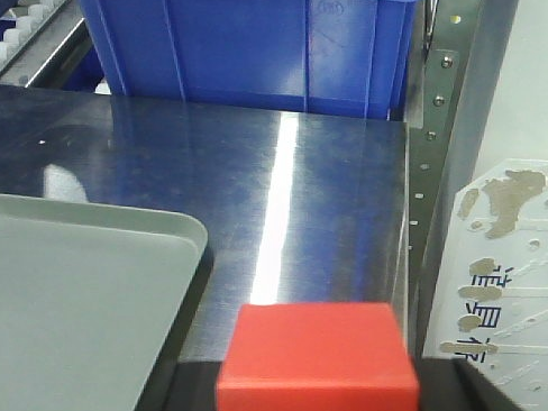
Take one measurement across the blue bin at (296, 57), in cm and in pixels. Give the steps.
Real size ≈ 31.5 cm
Edge pixels: (100, 57), (405, 57)
Size in pixels = 405 - 100 = 305 px
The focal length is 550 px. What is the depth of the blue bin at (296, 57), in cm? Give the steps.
Distance from the camera = focal length · real size / size in pixels = 550 · 31.5 / 305 = 56.8 cm
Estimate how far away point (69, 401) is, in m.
0.311
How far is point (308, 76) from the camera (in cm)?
56.9
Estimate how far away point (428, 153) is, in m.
0.722
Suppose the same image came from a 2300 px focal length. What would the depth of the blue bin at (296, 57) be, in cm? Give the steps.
Distance from the camera = focal length · real size / size in pixels = 2300 · 31.5 / 305 = 237.5 cm
